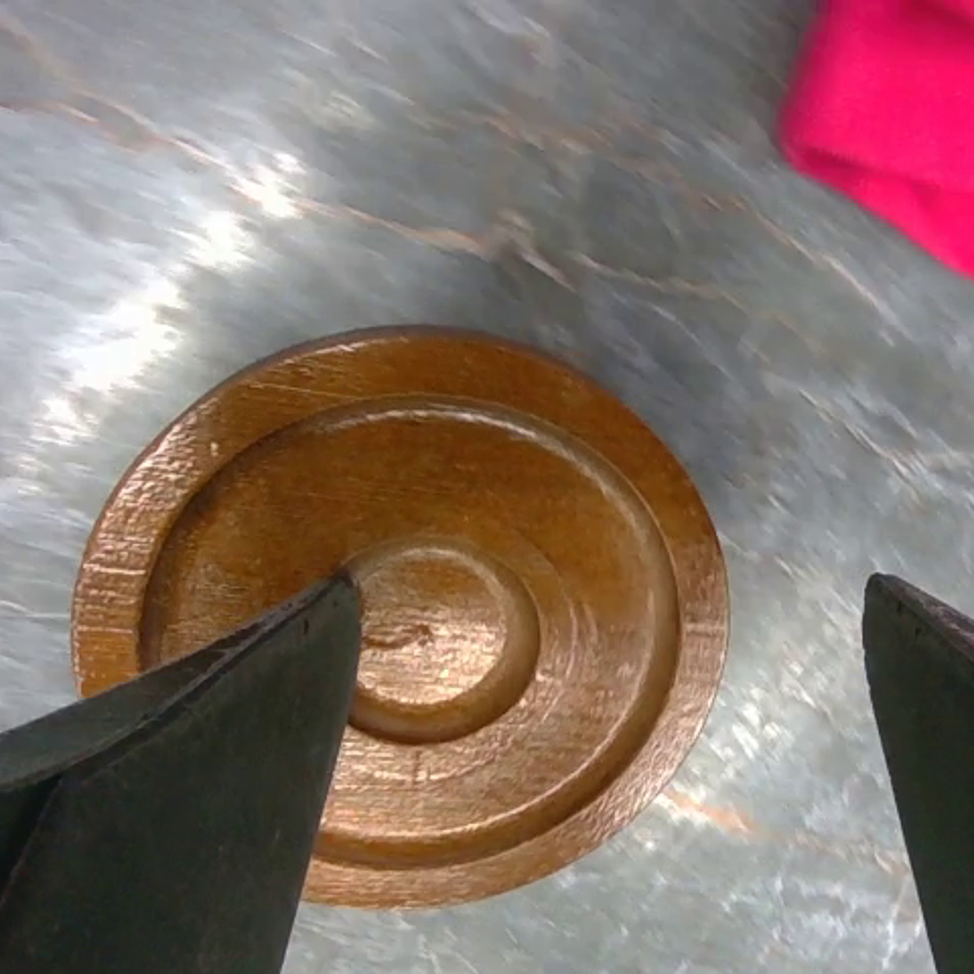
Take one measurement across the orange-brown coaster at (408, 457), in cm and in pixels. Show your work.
True span ≈ 10.7 cm
Edges: (195, 404), (638, 810)
Apparent span = √((638 − 195)² + (810 − 404)²) = 601 px
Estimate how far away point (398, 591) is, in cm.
14.9
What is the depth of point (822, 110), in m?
0.135
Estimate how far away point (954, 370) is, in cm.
16.6
